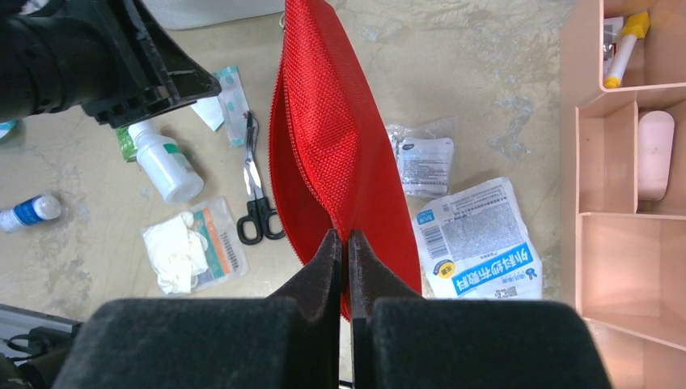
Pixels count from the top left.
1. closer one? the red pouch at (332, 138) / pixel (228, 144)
the red pouch at (332, 138)
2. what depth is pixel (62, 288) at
18.9 inches
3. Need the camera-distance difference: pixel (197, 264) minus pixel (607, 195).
5.3 inches
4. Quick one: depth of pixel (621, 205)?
9.9 inches
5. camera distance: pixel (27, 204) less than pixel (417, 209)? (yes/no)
no
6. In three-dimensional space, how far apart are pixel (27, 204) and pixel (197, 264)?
10.2 inches
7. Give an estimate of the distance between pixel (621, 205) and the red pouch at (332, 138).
9.4 inches
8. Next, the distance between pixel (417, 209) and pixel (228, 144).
8.8 inches
